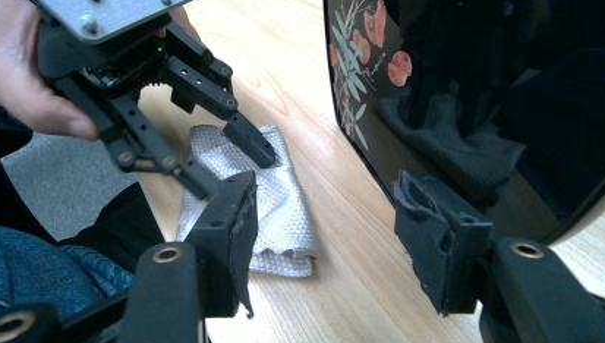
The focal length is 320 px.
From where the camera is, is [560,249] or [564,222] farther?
[560,249]

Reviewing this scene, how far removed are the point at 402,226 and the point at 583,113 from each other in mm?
59

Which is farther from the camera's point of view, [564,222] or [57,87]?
[57,87]

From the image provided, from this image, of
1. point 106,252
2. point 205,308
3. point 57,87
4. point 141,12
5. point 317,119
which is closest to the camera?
point 205,308

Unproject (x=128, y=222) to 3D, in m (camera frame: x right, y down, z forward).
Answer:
(-0.168, 0.049, 0.306)

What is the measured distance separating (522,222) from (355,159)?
125 millimetres

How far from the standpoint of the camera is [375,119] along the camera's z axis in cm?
18.7

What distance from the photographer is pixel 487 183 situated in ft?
0.402

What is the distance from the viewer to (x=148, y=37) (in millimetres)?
178

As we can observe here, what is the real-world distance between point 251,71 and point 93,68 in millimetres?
156

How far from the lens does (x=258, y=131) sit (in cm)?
21.7

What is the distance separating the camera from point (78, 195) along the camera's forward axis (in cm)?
110.5

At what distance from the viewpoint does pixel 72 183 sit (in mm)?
1143

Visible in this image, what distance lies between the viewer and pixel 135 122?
0.581ft

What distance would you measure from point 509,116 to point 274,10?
0.320m

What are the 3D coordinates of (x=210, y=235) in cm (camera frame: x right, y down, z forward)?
(-2.0, 1.4, 6.9)

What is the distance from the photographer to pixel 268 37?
332 millimetres

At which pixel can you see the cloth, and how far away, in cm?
[284, 208], 19.4 cm
